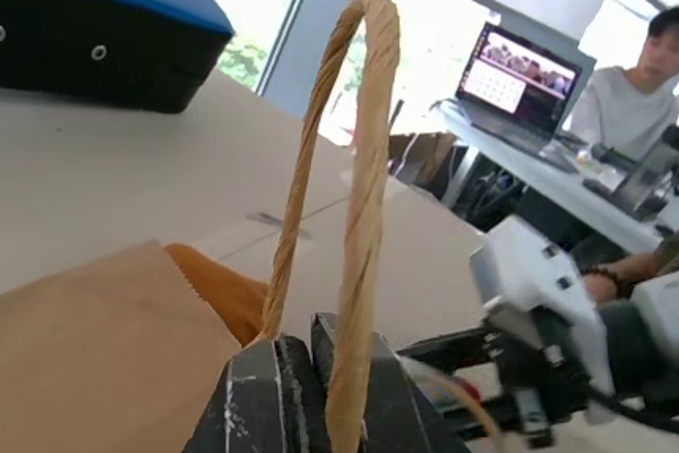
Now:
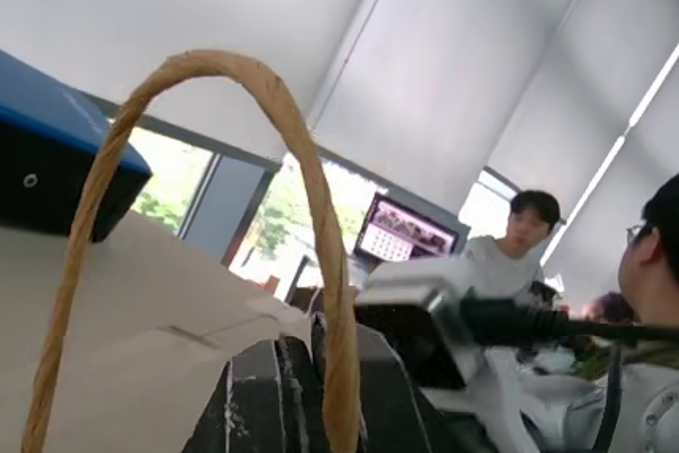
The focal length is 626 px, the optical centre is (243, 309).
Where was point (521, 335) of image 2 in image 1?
moved
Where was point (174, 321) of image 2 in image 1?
[262, 205]
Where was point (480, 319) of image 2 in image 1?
moved
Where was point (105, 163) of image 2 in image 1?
moved
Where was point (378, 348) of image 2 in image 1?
on the gripper
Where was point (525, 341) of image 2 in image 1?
moved
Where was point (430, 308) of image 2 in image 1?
moved
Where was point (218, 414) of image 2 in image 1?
on the gripper
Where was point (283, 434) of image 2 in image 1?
on the gripper
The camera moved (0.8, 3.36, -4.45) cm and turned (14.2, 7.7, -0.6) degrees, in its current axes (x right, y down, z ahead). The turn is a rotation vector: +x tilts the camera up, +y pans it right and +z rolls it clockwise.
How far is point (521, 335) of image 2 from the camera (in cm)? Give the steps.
Same point in image 1: it moved, so can't triangulate
Estimated depth ≈ 22.1 cm
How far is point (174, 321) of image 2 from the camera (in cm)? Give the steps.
Same point in image 1: (262, 205)
Lens distortion: small
With the camera's turn undone = (262, 205) rotated by (-14.2, -7.7, 0.6) degrees = (178, 361)
Parallax in y = 361 - 321 = 40 px
Pixels from centre = 361 - 309 = 52 px
Depth = (focal length · move down - pixels from centre · move ahead) / parallax = (626 · 3.36 - 52 · (-4.45)) / 40 = (2103.36 - (-231.4)) / 40 = 2334.76 / 40 = 58.4 cm
